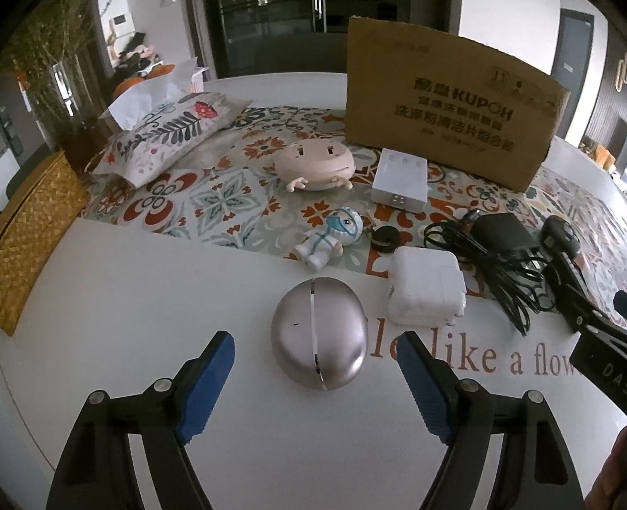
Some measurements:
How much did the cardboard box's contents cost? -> Can't tell from the photo.
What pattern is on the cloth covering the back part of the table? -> It has a colourful patchwork of floral, tile-like designs.
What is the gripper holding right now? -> The gripper isn't holding anything; its jaws are open.
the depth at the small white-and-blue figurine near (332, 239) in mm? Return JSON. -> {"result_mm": 169}
